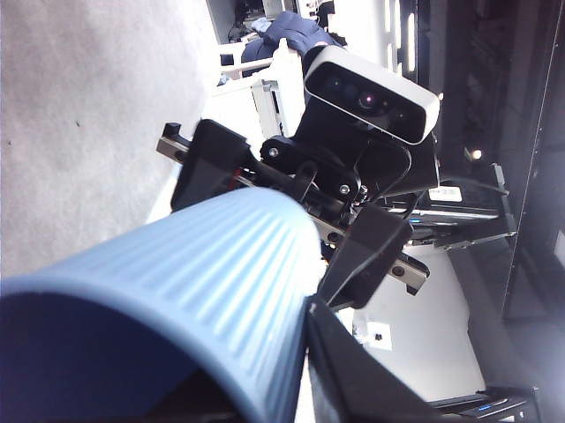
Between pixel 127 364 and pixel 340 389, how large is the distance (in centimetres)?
7.5

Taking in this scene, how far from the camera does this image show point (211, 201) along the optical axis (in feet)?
0.439

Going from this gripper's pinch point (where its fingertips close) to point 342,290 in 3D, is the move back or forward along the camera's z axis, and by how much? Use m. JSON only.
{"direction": "forward", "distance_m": 0.089}

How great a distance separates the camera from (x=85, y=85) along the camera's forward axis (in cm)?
34.8

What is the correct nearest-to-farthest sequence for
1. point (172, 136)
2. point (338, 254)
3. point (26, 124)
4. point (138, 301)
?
point (138, 301) < point (338, 254) < point (172, 136) < point (26, 124)

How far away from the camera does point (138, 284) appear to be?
71mm

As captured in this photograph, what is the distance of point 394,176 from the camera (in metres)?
0.232

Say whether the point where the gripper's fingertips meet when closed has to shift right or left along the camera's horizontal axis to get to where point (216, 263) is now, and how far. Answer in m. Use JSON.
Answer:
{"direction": "left", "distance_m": 0.017}

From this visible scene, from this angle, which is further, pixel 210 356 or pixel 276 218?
pixel 276 218

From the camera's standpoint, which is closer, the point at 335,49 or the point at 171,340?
the point at 171,340

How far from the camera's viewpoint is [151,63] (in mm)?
484

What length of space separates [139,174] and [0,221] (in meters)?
0.182

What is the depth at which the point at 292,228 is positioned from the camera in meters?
0.130

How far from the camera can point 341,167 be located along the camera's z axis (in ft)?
0.750

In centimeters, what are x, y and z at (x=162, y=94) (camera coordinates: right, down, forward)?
(-15.9, -14.8, 50.6)

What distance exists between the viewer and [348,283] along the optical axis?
0.212 meters

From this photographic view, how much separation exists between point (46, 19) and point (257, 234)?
307 mm

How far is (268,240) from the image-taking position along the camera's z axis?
0.368 feet

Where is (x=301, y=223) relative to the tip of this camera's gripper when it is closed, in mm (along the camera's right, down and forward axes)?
(3, -26, 18)

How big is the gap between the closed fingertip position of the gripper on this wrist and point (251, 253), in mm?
32

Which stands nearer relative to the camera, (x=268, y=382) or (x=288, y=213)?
(x=268, y=382)

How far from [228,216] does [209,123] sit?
110 millimetres

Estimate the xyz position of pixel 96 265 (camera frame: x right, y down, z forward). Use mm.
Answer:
(-35, 10, 73)

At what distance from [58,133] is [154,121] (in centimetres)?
17.3

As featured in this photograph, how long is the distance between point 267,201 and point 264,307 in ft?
0.201

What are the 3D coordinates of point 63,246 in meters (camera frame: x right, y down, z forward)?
(-0.168, 0.026, 0.299)

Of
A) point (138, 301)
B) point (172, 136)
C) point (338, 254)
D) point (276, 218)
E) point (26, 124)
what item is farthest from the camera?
point (26, 124)
